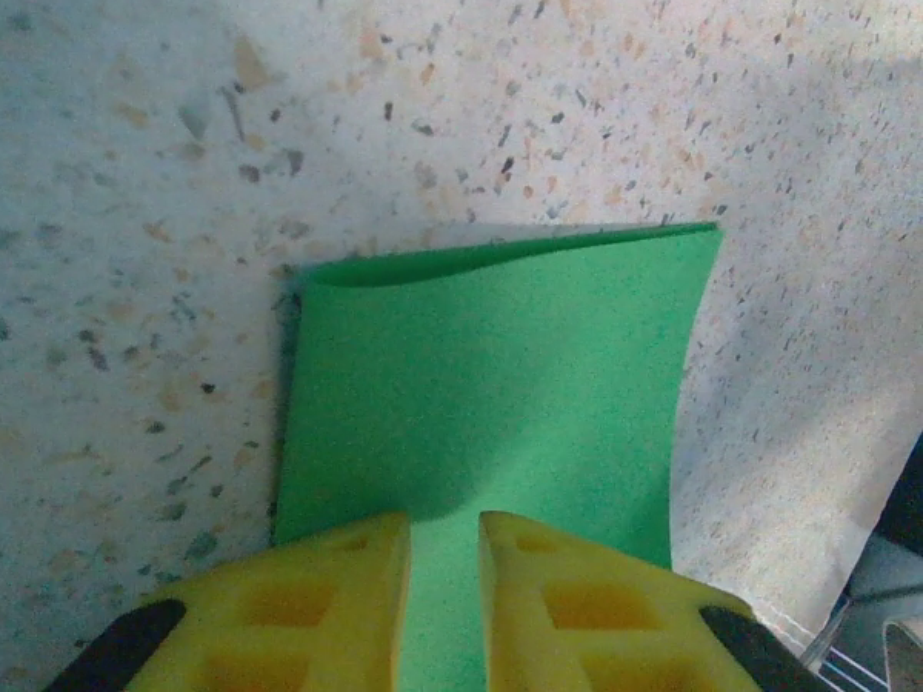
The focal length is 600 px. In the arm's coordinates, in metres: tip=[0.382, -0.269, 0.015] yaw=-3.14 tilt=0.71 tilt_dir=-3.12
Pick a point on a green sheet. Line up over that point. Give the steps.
Green sheet: at (483, 377)
Going straight down, the gripper lands at: (424, 529)
Gap right in the picture ≈ 0.011 m
Gap up in the picture ≈ 0.025 m
Picture right, in the arm's axes = (cos(yaw), sin(yaw)) = (cos(-3.14), sin(-3.14)) = (-1.000, -0.002)
Picture up, in the arm's axes = (-sin(yaw), cos(yaw)) = (0.002, -1.000)
Move = gap right * picture right + gap up * picture up = 0.011 * (-1.000, -0.002) + 0.025 * (0.002, -1.000) = (-0.011, -0.025) m
New position = tip + move = (0.382, -0.269) + (-0.011, -0.025) = (0.371, -0.294) m
Length of the move = sqrt((-0.011)^2 + (-0.025)^2) = 0.027 m
Lined up before the move (within 0.02 m)? 0.027 >= 0.02, so no
